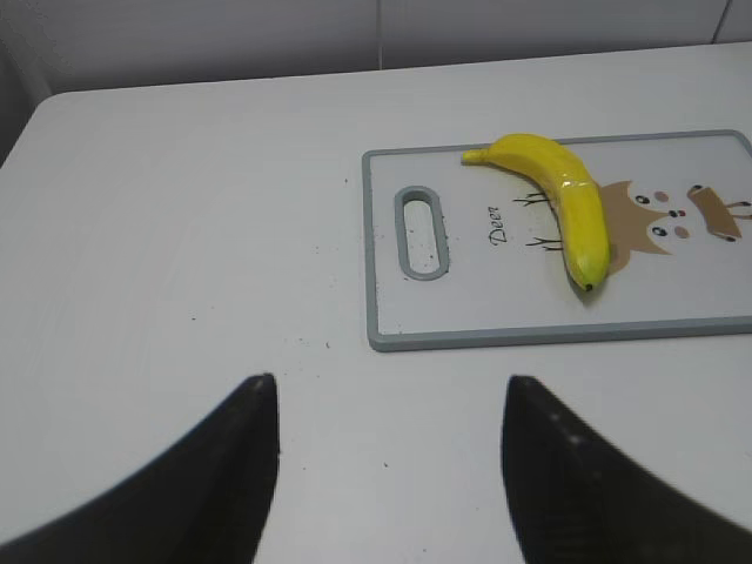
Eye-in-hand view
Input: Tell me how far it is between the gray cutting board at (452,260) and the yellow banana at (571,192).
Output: ~10.8 cm
